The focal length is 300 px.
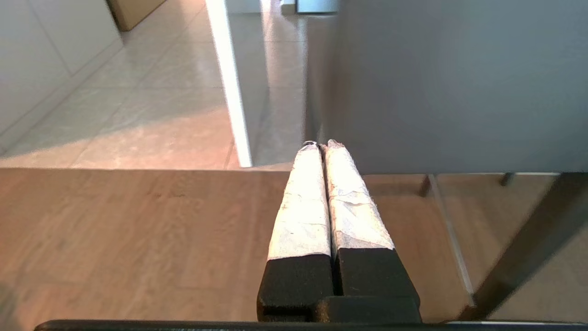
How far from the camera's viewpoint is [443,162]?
329 mm

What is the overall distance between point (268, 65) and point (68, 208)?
122.5cm

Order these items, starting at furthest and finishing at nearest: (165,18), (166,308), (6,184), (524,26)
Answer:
1. (165,18)
2. (6,184)
3. (166,308)
4. (524,26)

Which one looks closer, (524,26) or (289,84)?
(524,26)

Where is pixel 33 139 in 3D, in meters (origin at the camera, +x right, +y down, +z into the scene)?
(-1.151, -0.132, 1.298)

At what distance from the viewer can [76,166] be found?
1.169 m

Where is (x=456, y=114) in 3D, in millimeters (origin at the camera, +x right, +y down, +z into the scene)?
(150, -52, 276)

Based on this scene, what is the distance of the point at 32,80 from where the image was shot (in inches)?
53.16

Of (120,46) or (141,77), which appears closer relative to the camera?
(141,77)

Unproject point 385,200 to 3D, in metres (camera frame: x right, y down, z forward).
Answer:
(0.311, 0.106, 1.026)

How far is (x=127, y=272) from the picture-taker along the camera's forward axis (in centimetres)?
85.2

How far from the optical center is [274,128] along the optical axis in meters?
1.324

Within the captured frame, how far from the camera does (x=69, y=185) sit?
1098mm

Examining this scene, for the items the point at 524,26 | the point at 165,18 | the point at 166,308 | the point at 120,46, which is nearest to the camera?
the point at 524,26

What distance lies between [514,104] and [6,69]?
1.747m

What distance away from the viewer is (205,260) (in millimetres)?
873

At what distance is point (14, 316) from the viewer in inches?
30.62

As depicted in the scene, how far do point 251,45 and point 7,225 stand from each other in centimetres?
103.2

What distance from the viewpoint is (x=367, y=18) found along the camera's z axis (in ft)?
0.734

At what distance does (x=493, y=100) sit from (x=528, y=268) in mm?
422

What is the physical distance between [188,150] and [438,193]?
968mm

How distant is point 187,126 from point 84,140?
44.4cm

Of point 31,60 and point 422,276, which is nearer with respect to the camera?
point 422,276
